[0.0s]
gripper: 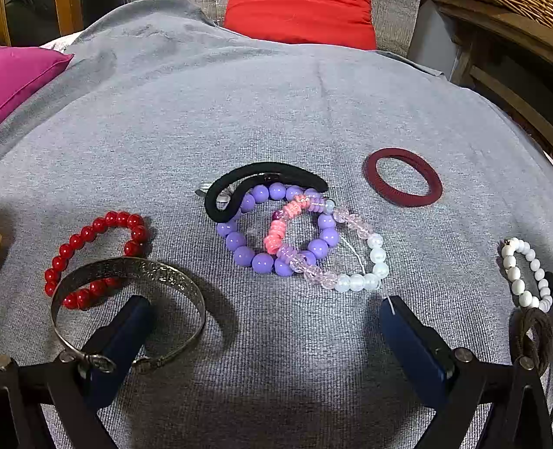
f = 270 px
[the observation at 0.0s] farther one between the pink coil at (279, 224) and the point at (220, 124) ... The point at (220, 124).
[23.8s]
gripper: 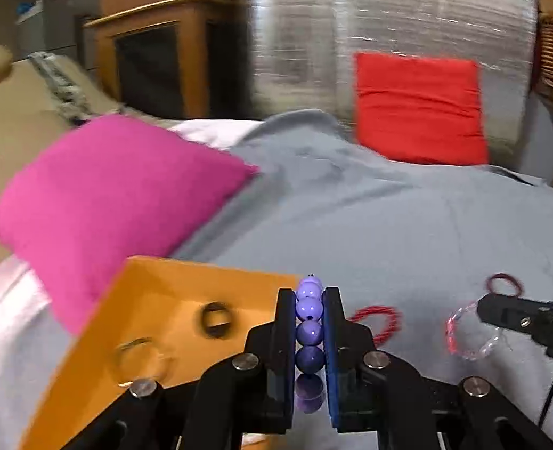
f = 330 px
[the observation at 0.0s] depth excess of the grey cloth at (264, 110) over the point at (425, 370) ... 5.6 in.
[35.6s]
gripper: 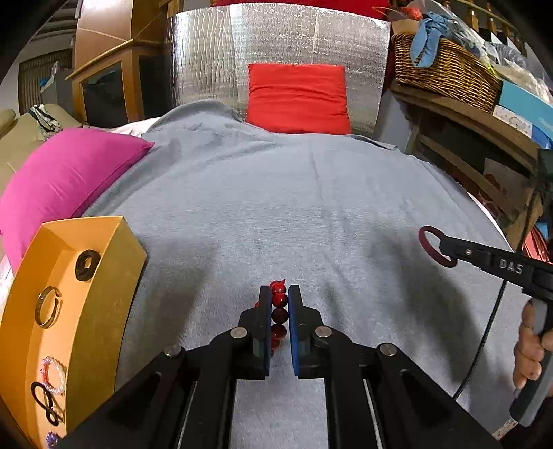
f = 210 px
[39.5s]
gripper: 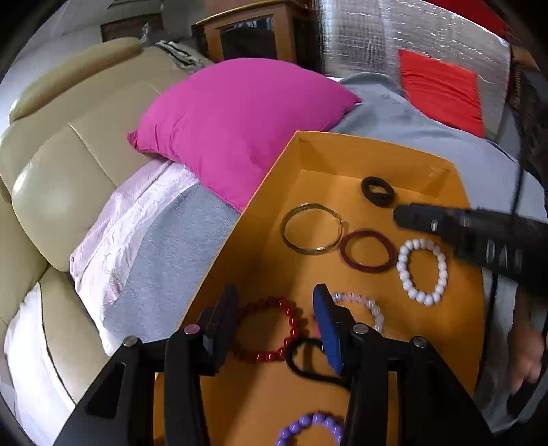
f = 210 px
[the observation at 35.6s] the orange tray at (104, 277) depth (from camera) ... 5.2 in.
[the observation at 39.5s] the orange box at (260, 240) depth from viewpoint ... 7.8 in.
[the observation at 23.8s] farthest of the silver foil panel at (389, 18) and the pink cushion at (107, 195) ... The silver foil panel.
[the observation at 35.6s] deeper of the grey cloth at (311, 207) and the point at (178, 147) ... The point at (178, 147).
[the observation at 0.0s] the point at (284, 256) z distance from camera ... 4.4 in.
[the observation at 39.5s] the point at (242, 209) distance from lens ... 8.6 in.
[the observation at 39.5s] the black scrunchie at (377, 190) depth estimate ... 8.9 in.
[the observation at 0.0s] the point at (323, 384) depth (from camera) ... 3.4 in.
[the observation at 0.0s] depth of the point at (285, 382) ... 3.4 in.
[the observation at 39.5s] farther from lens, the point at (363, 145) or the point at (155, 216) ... The point at (155, 216).
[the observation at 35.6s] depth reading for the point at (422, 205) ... 12.6 in.
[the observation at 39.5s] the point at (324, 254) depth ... 7.6 in.
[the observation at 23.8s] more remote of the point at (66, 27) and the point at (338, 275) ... The point at (66, 27).
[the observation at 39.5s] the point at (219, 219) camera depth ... 9.5 in.
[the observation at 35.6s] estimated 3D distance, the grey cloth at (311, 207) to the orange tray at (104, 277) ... 10.2 in.
